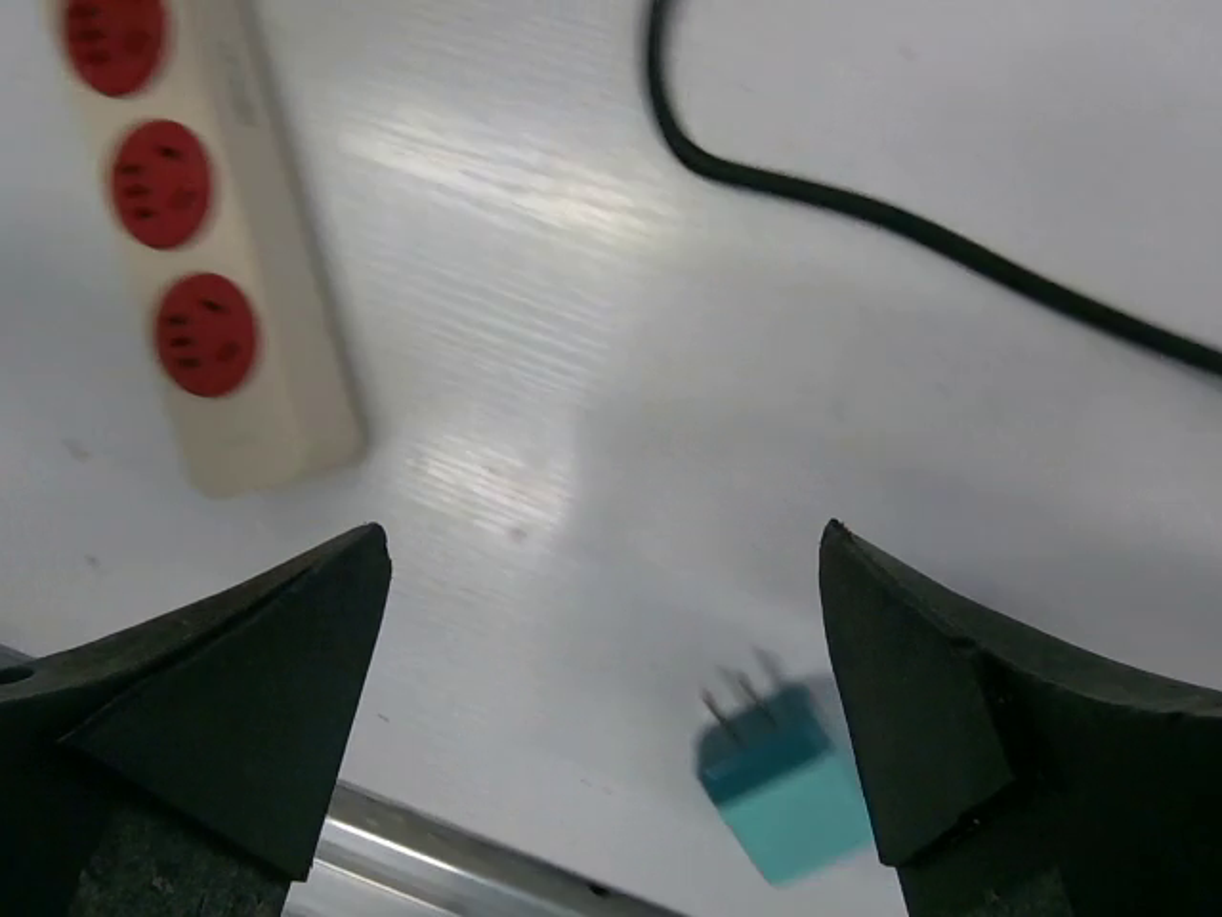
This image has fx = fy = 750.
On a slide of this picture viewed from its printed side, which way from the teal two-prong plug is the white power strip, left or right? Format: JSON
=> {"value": "left"}
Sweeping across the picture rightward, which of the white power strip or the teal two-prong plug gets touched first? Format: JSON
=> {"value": "the white power strip"}
